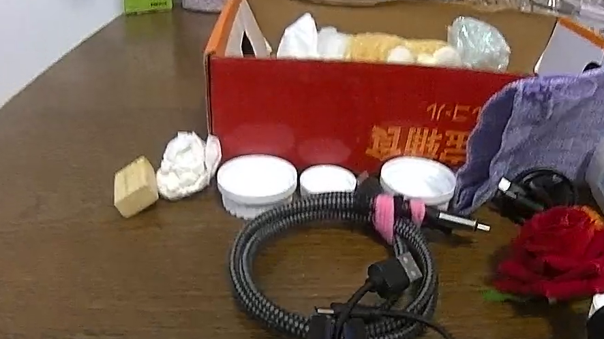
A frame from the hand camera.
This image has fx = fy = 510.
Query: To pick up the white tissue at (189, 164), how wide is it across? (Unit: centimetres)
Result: 2.9 cm
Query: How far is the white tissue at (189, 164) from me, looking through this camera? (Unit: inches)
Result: 10.3 in
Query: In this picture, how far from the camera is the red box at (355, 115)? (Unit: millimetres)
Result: 270 mm
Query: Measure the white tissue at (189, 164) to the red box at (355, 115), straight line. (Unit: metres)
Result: 0.092 m
